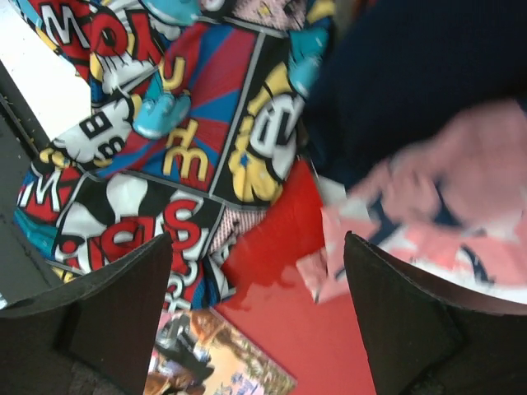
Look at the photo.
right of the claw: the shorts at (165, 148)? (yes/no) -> No
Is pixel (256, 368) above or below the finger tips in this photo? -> Below
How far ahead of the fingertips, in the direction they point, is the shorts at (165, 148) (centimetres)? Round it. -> 15 centimetres
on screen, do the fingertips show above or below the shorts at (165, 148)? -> Below
